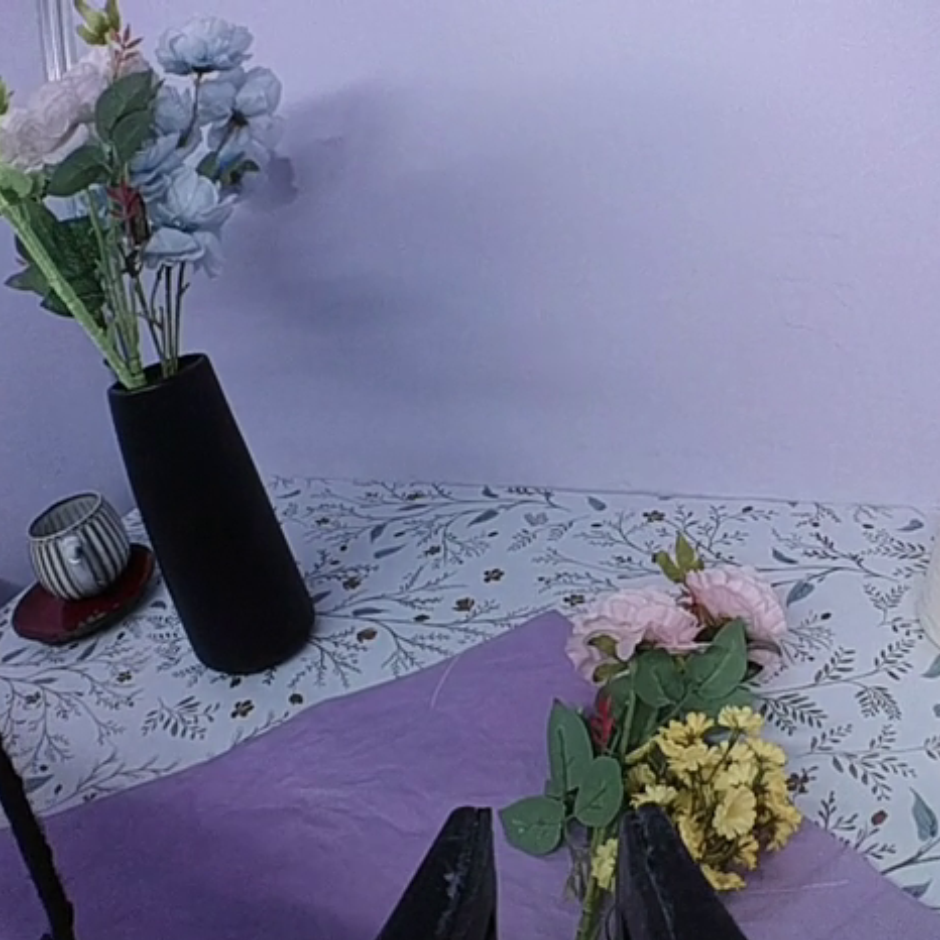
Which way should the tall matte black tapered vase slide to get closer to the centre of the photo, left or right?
right

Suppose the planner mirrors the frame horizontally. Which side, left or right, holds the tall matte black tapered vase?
right

